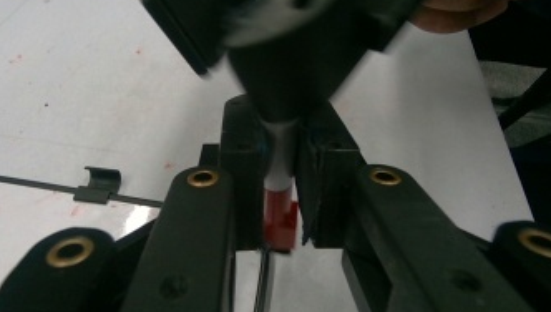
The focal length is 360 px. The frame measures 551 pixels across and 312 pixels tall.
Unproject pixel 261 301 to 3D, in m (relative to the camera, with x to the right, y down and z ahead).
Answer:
(-0.006, 0.059, 0.146)

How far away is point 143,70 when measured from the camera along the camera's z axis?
0.231 metres

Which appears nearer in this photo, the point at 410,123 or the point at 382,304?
the point at 382,304

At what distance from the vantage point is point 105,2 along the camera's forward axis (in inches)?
11.00

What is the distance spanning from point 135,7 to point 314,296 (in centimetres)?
25.0

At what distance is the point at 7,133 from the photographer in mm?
193

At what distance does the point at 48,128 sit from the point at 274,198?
0.522ft

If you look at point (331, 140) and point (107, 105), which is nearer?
point (331, 140)

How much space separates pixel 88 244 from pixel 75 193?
126 mm

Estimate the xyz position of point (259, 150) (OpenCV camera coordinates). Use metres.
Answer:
(-0.004, -0.001, 0.080)

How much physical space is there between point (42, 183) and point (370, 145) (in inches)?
6.78

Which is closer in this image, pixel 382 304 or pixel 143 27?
pixel 382 304

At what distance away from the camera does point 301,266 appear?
15.8 cm

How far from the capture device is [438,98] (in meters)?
0.229

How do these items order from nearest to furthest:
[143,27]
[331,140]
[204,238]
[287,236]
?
[204,238]
[331,140]
[287,236]
[143,27]

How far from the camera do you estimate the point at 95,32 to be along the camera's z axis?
10.01 inches

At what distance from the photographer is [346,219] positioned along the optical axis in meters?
0.086

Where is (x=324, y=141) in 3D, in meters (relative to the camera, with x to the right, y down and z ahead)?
(0.011, -0.003, 0.083)

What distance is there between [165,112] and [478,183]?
0.175m

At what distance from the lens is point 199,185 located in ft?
0.236

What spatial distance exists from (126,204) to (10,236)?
0.168 ft

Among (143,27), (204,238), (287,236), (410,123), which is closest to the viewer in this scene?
(204,238)

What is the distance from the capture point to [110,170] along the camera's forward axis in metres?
0.173
